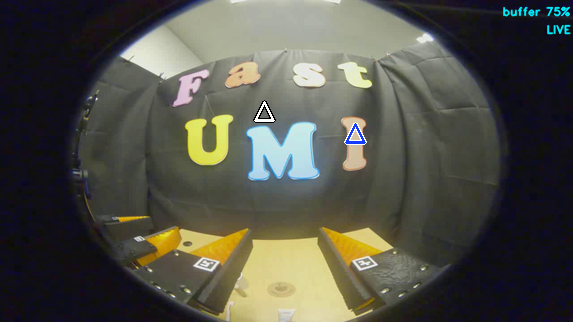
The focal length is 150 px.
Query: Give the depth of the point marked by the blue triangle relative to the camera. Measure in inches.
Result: 26.9 inches.
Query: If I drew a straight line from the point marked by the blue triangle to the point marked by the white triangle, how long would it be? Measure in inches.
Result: 19.5 inches.
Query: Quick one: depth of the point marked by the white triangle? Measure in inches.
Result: 26.8 inches.
